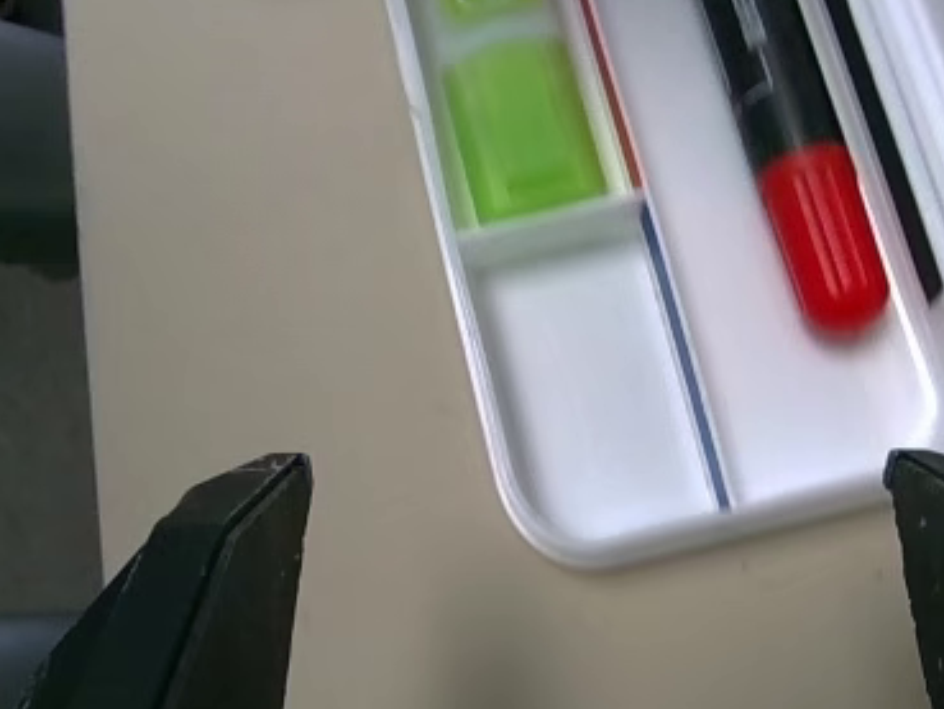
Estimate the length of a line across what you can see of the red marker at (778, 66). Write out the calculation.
True size: about 1.6 cm
Opposite edges: (727, 84), (812, 55)
Size in the image = sqrt((812 - 727)^2 + (84 - 55)^2) = 90 px
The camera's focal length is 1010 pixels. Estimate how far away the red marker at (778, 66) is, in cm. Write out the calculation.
Depth = focal length * true size / size in the image = 1010 * 1.6 / 90 = 18.0 cm
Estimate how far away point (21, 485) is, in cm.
98.8
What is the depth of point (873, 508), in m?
0.17
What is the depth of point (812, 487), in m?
0.17
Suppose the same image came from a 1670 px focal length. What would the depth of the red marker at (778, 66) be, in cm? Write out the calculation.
Depth = focal length * true size / size in the image = 1670 * 1.6 / 90 = 29.7 cm
